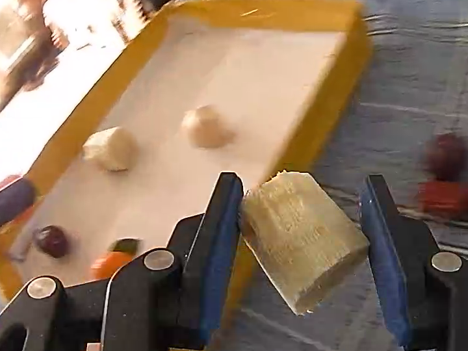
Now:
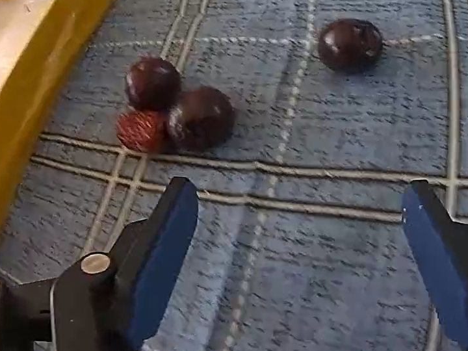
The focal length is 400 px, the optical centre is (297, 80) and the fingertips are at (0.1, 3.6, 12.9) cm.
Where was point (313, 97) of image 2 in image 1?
out of view
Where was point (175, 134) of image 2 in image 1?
out of view
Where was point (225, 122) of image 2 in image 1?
out of view
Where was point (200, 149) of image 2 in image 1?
out of view
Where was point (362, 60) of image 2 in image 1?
out of view
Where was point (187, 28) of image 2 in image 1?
[458, 104]
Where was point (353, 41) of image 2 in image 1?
out of view
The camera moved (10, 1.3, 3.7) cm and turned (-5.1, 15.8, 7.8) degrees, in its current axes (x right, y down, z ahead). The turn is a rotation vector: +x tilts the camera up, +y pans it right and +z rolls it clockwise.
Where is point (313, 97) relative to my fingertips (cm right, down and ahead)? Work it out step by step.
Same point in image 1: out of view, so can't triangulate
Depth by eye ≈ 17.9 cm
Right of the camera = (x − centre x) × depth ÷ focal length = (313 − 297) × 17.9 ÷ 400 = 0.7 cm
Down from the camera = (y − centre y) × depth ÷ focal length = (97 − 80) × 17.9 ÷ 400 = 0.8 cm
Offset = (right, down, depth) − fingertips = (0.7, 0.8, 17.9) − (0.1, 3.6, 12.9) = (0.6, -2.8, 5.0) cm
If I closed now, would that point be between the fingertips? no
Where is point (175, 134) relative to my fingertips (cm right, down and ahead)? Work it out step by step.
Same point in image 1: out of view, so can't triangulate
Depth by eye ≈ 16.5 cm
Right of the camera ≈ -5.3 cm
Down from the camera ≈ 2.3 cm
Offset = (right, down, depth) − fingertips = (-5.3, 2.3, 16.5) − (0.1, 3.6, 12.9) = (-5.4, -1.3, 3.6) cm
If I closed now, would that point be between the fingertips? no
